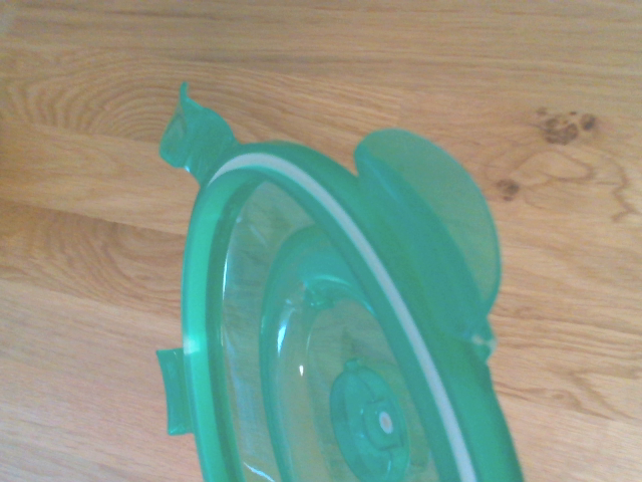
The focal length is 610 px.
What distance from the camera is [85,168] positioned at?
14.70 inches

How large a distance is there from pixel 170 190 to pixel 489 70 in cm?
19.1

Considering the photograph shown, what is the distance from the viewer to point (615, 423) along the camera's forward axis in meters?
0.321

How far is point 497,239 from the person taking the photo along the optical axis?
0.327 m

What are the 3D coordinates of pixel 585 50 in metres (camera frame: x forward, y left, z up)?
(0.310, -0.132, 0.093)

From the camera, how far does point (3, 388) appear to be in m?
0.393

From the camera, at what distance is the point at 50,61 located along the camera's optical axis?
0.376 metres

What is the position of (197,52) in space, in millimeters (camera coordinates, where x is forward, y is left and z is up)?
(354, 72, 106)

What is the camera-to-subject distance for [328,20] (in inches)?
13.16

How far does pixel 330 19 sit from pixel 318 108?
48mm

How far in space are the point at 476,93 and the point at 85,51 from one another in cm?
23.2

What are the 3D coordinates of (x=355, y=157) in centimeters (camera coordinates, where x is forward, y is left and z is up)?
(33.6, -1.8, 4.4)

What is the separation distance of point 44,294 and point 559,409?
311mm

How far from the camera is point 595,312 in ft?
1.065

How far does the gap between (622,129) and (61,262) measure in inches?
12.93

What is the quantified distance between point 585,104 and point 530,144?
0.032 meters

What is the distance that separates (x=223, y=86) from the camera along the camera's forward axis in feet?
1.150

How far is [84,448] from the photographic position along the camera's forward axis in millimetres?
384
